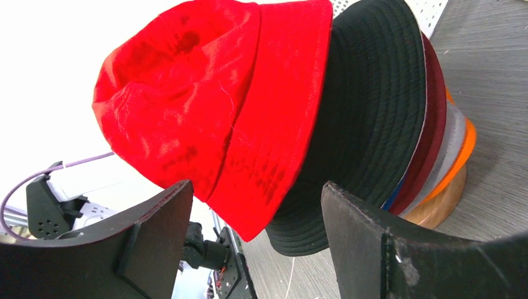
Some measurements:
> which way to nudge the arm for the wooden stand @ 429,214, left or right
Right
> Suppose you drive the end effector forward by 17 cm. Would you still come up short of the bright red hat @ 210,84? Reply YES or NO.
NO
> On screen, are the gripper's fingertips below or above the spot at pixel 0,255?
Above
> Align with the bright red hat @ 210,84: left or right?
Left
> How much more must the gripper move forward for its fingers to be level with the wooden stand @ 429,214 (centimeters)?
Roughly 4 cm
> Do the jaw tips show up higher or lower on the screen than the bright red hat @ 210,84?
Lower
